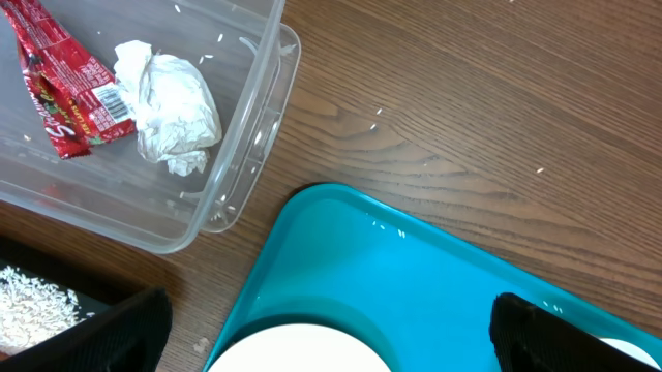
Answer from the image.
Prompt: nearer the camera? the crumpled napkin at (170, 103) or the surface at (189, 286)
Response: The crumpled napkin at (170, 103), by the look of it.

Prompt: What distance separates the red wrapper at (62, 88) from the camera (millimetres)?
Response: Roughly 253 mm from the viewpoint.

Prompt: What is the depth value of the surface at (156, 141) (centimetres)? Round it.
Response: I'd estimate 25 cm.

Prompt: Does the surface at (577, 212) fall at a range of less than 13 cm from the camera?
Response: No.

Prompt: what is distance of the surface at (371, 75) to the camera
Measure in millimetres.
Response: The surface at (371, 75) sits about 304 mm away.

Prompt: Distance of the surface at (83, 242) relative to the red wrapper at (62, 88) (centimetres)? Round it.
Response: That's roughly 13 cm.

